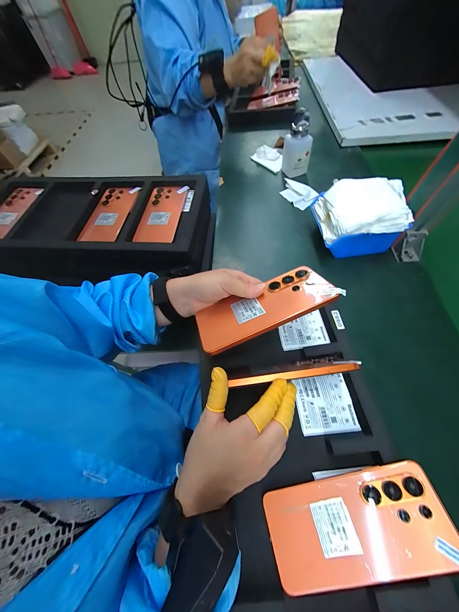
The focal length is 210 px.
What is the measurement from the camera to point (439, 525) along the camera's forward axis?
0.194 m

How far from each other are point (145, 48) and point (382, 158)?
835 millimetres

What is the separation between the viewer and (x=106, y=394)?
0.220 m

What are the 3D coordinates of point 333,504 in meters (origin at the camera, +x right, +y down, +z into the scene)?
(0.110, 0.211, 0.220)

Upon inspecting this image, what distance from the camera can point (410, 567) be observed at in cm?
18.9

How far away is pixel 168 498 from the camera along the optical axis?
7.87 inches

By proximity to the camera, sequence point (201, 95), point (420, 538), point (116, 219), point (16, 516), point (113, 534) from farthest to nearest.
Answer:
point (201, 95), point (116, 219), point (420, 538), point (113, 534), point (16, 516)

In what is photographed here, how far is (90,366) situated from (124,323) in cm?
8.4

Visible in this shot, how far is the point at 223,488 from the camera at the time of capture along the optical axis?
0.192 meters

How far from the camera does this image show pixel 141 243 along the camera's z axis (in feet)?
1.203

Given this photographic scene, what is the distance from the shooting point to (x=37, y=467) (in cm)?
14.4

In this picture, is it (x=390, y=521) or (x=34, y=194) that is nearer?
(x=390, y=521)

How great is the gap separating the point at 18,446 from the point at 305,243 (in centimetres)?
49.1

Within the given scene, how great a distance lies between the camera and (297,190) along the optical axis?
0.499 metres

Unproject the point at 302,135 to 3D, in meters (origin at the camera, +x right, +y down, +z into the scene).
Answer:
(0.165, -0.384, 0.467)

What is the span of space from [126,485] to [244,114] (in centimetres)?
98.1

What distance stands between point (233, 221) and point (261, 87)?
711 mm

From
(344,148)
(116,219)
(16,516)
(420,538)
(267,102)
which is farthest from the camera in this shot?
(267,102)

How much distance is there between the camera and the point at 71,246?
0.374 meters

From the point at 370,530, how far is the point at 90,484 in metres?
0.263

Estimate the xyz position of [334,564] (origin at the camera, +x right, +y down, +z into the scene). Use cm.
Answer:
(10.2, 25.2, 20.2)

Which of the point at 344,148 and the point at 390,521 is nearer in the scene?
the point at 390,521
